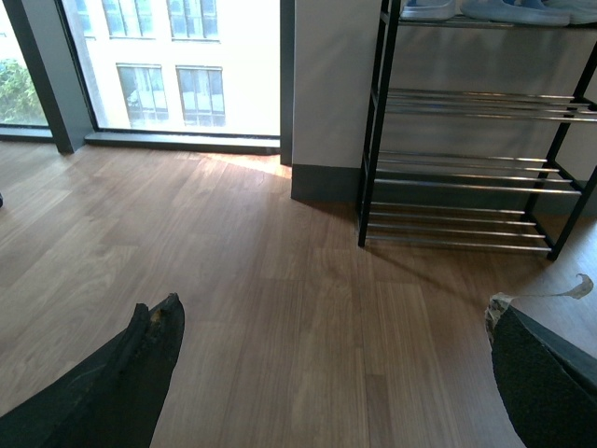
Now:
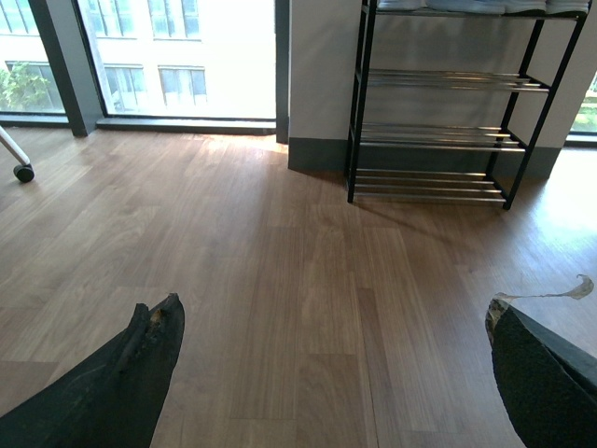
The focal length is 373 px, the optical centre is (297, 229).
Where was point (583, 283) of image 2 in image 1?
[583, 282]
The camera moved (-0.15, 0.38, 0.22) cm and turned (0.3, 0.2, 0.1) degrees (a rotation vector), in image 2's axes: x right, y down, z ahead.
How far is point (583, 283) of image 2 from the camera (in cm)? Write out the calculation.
Same point in image 1: (583, 282)
Lens distortion: small
Without the rotation = (583, 282) rotated by (-0.3, -0.2, -0.1) degrees = (581, 283)
Parallax in x = 581 - 583 = -2 px, too small to triangulate
Depth by eye: about 83.7 cm
